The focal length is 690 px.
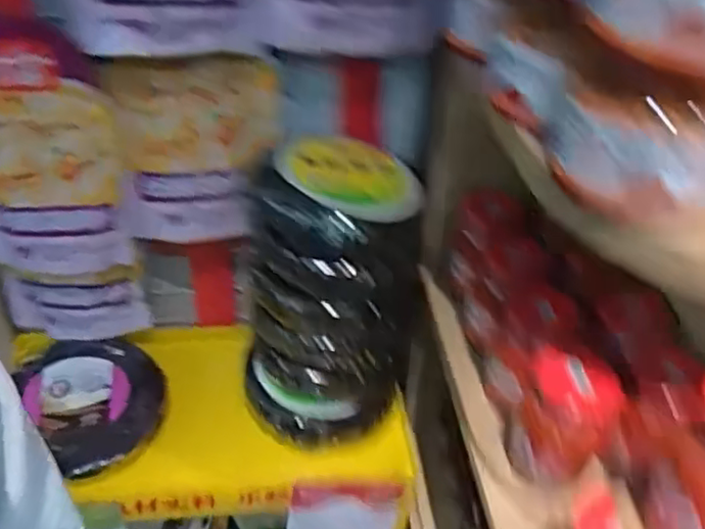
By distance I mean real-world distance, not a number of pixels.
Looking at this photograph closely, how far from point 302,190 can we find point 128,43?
0.769 feet

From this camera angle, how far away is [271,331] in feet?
2.794

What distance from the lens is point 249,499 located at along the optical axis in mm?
852

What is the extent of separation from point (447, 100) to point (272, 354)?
1.260 feet

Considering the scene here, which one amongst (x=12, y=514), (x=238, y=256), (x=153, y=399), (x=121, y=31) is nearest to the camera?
(x=12, y=514)

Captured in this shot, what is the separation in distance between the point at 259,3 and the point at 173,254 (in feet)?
1.267

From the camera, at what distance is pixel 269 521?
1.090 m

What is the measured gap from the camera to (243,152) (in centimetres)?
84.2

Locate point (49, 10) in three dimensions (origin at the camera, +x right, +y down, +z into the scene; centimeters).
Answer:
(-31.3, -26.3, 71.9)

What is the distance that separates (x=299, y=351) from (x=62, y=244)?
0.316 meters

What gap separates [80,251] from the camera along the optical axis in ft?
2.782

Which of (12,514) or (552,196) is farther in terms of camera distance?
(552,196)

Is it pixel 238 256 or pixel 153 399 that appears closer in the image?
pixel 153 399

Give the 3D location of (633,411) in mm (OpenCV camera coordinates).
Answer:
(232, 121, 573)

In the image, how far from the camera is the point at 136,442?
2.872 ft

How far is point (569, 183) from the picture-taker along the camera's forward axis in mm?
444

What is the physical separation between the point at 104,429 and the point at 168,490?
114 mm

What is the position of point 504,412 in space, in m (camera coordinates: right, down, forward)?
(0.146, 0.142, 0.669)

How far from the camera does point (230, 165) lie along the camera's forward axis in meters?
0.850

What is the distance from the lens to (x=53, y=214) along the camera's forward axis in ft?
2.710

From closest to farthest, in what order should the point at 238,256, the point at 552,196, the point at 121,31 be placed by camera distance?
1. the point at 552,196
2. the point at 121,31
3. the point at 238,256

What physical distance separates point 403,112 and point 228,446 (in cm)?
53.1
